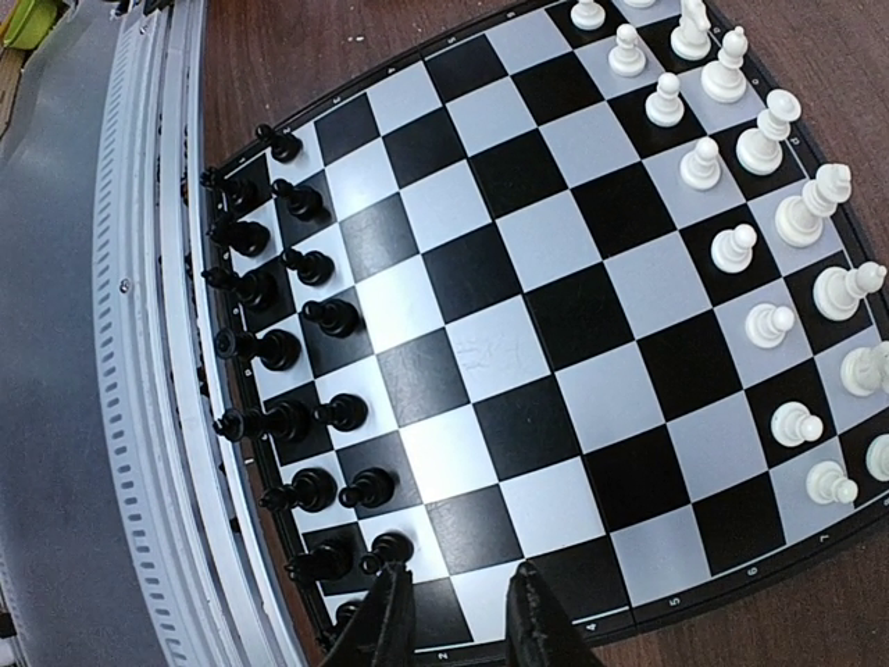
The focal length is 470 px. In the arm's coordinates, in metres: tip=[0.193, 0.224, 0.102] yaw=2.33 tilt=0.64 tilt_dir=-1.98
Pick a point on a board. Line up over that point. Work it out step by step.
Board: at (572, 396)
Spot straight below the gripper: (517, 511)
Offset right in the image ≈ 0.021 m
Offset up in the image ≈ 0.042 m
Image right, in the arm's axes = (cos(yaw), sin(yaw)) = (cos(2.33), sin(2.33)) = (-0.688, 0.725)
Image up, in the arm's axes = (-sin(yaw), cos(yaw)) = (-0.725, -0.688)
Move = offset right × image right + offset up × image up = 0.021 × (-0.688, 0.725) + 0.042 × (-0.725, -0.688) = (-0.045, -0.014) m
Goal = tip + move = (0.193, 0.224) + (-0.045, -0.014) = (0.148, 0.210) m
Length of the move = √((-0.045)² + (-0.014)²) = 0.047 m
Already lined up (within 0.02 m)? 0.047 ≥ 0.02, so no
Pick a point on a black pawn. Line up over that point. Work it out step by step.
Black pawn: at (371, 489)
Spot straight below the gripper: (517, 511)
Offset right in the image ≈ -0.056 m
Offset up in the image ≈ 0.008 m
Image right, in the arm's axes = (cos(yaw), sin(yaw)) = (cos(2.33), sin(2.33)) = (-0.688, 0.725)
Image up, in the arm's axes = (-sin(yaw), cos(yaw)) = (-0.725, -0.688)
Move = offset right × image right + offset up × image up = -0.056 × (-0.688, 0.725) + 0.008 × (-0.725, -0.688) = (0.033, -0.046) m
Goal = tip + move = (0.193, 0.224) + (0.033, -0.046) = (0.226, 0.178) m
Length of the move = √(0.033² + (-0.046)²) = 0.057 m
Already lined up (within 0.02 m)? 0.057 ≥ 0.02, so no
